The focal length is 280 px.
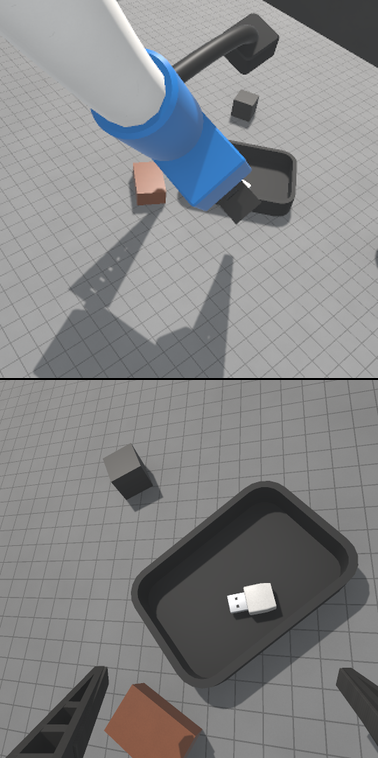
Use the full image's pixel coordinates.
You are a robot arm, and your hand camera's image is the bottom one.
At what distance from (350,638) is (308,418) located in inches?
6.99

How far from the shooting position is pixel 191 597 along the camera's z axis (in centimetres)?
21.0

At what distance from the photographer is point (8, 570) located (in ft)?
0.881

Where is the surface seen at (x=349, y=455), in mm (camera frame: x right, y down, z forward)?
(121, -85, 218)

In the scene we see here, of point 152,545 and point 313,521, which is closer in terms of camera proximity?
point 313,521

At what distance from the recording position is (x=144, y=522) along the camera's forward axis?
24.6 centimetres

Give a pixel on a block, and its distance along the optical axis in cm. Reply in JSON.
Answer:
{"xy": [151, 725], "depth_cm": 17.3}

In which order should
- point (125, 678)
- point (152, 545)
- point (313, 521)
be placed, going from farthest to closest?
point (152, 545) > point (125, 678) > point (313, 521)

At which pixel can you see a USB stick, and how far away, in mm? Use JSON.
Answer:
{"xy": [253, 600], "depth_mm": 188}

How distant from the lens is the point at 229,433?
253 millimetres

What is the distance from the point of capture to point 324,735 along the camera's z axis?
0.548 feet

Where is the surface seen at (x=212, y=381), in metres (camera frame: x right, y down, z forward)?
(0.023, -0.183, 0.278)

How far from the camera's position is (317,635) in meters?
0.184

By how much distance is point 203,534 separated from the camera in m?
0.209

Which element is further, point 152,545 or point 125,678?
point 152,545

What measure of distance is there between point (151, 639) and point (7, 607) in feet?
0.478

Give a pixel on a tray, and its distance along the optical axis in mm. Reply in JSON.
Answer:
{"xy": [231, 562], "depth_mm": 211}

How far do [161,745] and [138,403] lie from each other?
30.8 centimetres

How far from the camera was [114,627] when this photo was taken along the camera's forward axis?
222 mm

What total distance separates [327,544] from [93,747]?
8.37 inches
